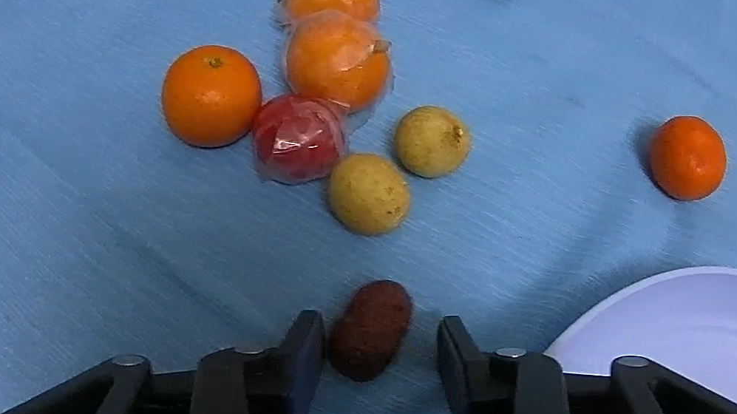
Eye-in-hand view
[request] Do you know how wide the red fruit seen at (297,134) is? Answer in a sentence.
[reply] A grasp on the red fruit seen at (297,134) requires a jaw opening of about 31 mm.
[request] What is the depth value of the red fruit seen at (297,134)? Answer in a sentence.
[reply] The distance between the lens and the red fruit seen at (297,134) is 183 mm.
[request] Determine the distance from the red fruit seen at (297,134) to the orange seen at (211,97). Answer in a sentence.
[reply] In the real scene, the red fruit seen at (297,134) and the orange seen at (211,97) are separated by 34 mm, point to point.
